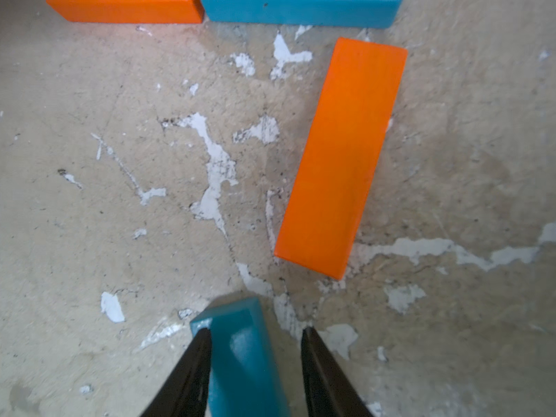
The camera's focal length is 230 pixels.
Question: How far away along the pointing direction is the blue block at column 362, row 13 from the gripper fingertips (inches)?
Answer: 2.5 inches

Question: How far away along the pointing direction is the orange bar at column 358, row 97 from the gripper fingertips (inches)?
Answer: 1.6 inches

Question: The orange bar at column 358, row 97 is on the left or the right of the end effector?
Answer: Right

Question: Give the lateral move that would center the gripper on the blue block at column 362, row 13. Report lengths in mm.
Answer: Right 46 millimetres

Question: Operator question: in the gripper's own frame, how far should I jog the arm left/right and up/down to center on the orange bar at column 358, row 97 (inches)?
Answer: Right 1.6 inches; up 3.3 inches

